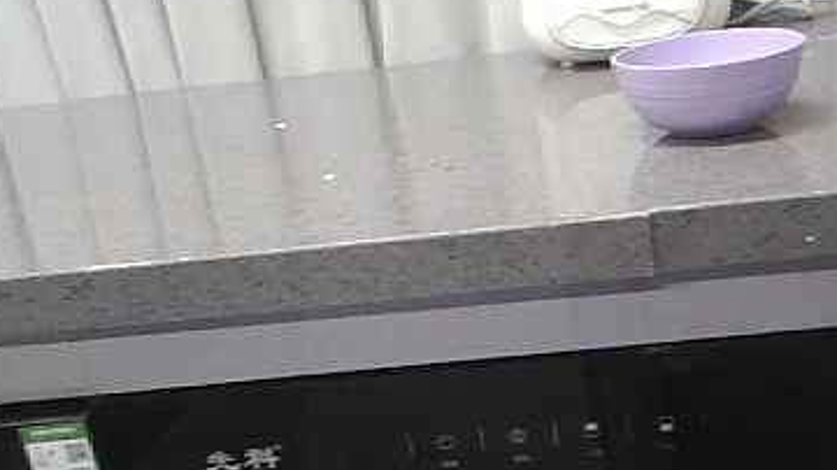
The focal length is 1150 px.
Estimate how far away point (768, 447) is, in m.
0.726
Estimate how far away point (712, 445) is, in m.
0.729
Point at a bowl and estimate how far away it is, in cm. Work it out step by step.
Location: (705, 82)
Opposite edges: (624, 90), (795, 76)
Size in the image = sqrt((795 - 624)^2 + (90 - 76)^2) = 172 px
True size: about 11.5 cm
Distance = focal length * true size / size in the image = 1150 * 11.5 / 172 = 76.9 cm
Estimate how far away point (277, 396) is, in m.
0.742
